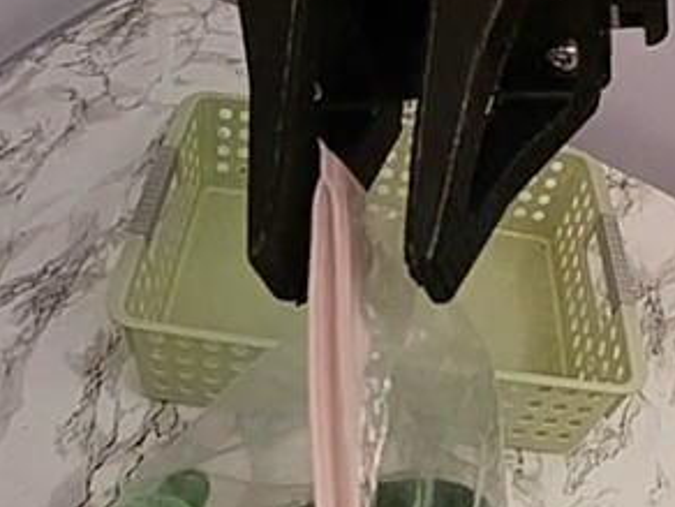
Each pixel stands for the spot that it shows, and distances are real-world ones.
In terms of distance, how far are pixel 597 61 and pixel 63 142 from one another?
524 millimetres

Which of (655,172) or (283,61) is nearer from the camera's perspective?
(283,61)

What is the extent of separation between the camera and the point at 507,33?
127 mm

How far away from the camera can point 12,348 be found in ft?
1.515

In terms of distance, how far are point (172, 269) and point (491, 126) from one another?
37.4 centimetres

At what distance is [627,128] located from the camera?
2.274ft

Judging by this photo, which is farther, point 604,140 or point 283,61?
point 604,140

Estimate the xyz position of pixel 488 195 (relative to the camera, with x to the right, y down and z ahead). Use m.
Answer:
(0.028, -0.011, 0.144)

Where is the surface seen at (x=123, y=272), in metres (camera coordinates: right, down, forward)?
(-0.115, 0.009, 0.409)

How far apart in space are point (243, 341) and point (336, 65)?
24.7 centimetres

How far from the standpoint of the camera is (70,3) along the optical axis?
742 mm

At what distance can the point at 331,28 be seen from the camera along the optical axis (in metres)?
0.154

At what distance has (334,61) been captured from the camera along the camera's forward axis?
161mm

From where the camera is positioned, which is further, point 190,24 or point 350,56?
point 190,24

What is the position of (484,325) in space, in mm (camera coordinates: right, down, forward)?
(100, 48, 522)

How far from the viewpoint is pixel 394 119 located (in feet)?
0.598

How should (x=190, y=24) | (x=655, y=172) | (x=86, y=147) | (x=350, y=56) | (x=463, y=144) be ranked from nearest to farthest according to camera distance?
(x=463, y=144) < (x=350, y=56) < (x=86, y=147) < (x=655, y=172) < (x=190, y=24)

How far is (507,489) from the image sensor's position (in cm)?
44.0

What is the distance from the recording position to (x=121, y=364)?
0.466 metres

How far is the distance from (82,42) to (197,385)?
0.427 m

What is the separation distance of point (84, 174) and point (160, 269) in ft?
0.499

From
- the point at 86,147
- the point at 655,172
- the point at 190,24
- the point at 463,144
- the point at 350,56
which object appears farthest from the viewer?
the point at 190,24

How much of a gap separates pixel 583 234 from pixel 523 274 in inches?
2.26
